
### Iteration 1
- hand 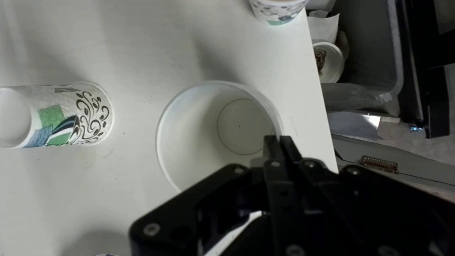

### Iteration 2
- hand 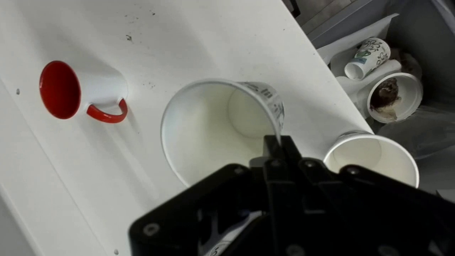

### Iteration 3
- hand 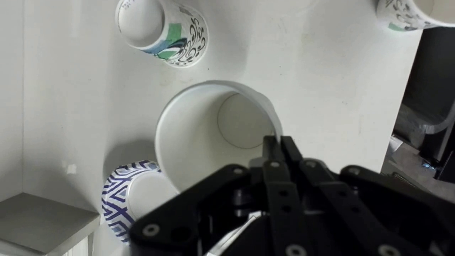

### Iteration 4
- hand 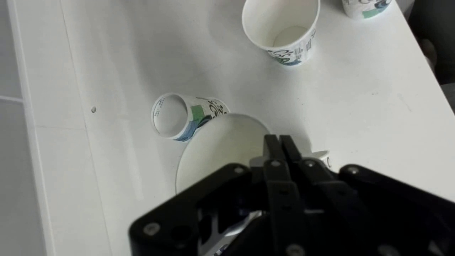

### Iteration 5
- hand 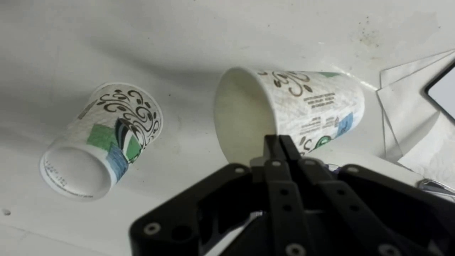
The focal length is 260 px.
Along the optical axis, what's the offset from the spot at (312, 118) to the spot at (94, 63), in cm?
9.6
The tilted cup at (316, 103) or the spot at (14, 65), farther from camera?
spot at (14, 65)
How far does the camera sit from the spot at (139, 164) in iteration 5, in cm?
35.2
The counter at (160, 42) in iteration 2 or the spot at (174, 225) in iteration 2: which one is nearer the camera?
spot at (174, 225) in iteration 2
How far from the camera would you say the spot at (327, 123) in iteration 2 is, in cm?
37.0
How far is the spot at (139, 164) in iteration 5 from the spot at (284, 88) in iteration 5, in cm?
24.4
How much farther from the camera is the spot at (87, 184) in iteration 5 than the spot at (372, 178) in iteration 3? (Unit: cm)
11.6
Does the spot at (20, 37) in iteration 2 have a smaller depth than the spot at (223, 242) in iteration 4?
no
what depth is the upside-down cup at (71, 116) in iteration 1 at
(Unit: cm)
29.0
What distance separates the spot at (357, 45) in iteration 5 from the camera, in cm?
27.2
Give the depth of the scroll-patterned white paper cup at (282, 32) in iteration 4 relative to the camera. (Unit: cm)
40.4
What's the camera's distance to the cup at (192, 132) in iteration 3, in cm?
22.9
